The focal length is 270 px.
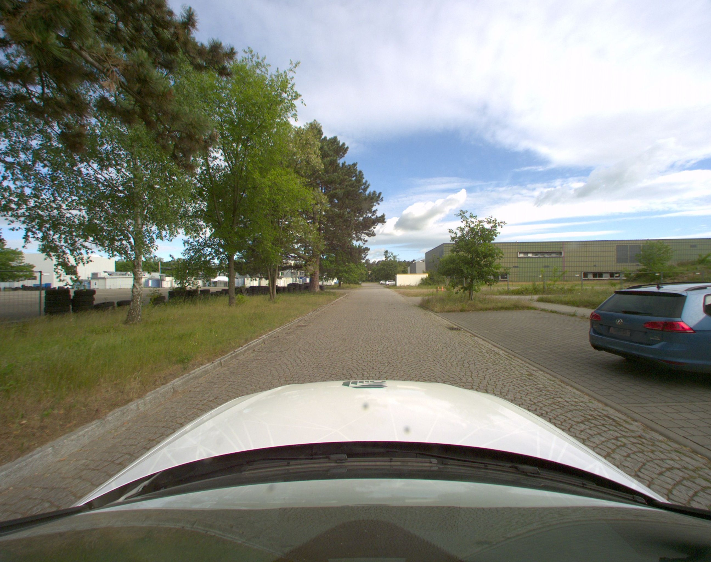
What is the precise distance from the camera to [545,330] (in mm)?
8266

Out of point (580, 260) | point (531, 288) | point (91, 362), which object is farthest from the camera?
point (580, 260)

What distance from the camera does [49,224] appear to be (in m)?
7.48

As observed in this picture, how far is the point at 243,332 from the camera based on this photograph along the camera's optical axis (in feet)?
23.7

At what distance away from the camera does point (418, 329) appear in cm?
865

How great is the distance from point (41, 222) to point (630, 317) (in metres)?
13.9

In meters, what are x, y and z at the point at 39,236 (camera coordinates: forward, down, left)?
(7.65, -1.21, 9.23)

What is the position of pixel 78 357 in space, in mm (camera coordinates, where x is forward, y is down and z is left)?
(4190, 1212, 4440)

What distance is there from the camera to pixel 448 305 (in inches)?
547

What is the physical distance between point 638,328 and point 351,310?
1150 centimetres

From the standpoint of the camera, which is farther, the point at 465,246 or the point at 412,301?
the point at 412,301

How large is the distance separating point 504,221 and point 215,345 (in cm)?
1445

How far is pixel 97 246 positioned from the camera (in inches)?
323

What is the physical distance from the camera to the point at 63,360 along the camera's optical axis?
3.79 meters

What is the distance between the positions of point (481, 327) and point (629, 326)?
4934mm

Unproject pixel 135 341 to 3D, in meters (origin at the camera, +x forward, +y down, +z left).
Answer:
(4.91, 1.13, 4.15)

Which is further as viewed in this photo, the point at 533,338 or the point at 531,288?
the point at 531,288

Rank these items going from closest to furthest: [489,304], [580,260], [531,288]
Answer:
1. [489,304]
2. [531,288]
3. [580,260]

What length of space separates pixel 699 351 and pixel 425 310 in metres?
10.9

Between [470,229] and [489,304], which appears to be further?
[470,229]

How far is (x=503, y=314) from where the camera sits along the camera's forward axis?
11891 millimetres

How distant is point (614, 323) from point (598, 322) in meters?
0.33

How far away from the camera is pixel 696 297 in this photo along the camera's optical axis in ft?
12.9
